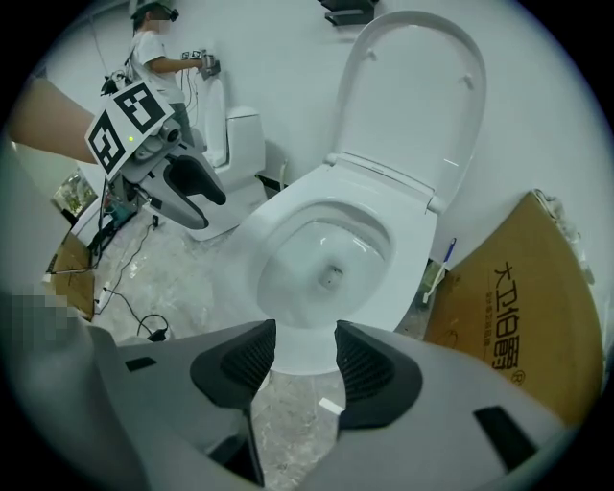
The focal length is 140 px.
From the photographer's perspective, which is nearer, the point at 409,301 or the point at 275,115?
the point at 409,301

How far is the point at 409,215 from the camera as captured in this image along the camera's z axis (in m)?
0.300

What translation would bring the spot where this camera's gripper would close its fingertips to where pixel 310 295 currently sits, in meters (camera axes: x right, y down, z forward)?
(0.016, 0.106, 0.368)

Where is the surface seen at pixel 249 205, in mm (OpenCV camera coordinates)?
(-374, -277, 882)

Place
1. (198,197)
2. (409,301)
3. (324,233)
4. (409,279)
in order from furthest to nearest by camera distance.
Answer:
(198,197), (324,233), (409,279), (409,301)

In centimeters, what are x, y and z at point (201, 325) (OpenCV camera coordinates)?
(-49.6, 36.2, 54.6)

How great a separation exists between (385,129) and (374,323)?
46.3 centimetres

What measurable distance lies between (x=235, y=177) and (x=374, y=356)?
2.769ft

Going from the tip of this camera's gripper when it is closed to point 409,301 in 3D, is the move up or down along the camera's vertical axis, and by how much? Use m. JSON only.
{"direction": "down", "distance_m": 0.029}

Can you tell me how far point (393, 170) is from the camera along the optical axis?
349mm

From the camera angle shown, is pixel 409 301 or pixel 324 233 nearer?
pixel 409 301

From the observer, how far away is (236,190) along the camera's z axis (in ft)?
2.477

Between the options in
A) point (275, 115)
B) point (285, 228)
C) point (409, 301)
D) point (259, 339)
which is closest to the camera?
point (259, 339)

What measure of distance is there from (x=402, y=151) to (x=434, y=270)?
62.6 centimetres

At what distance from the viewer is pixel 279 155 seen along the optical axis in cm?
87.2

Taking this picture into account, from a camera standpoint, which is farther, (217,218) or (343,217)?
(217,218)

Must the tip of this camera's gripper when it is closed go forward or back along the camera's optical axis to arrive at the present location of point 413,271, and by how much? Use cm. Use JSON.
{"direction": "forward", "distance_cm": 11.5}

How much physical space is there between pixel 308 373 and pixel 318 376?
439 mm

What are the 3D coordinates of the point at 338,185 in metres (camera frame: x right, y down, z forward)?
(0.081, -0.169, 0.367)

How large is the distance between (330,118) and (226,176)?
0.554 meters

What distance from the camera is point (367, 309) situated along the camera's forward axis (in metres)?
0.199

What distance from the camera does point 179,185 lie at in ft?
0.569

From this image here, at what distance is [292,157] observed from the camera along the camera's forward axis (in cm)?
83.0

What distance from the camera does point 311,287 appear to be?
1.628 ft

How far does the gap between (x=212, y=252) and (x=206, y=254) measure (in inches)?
1.51

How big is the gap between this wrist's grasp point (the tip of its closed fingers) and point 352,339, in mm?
43

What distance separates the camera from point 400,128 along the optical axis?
279mm
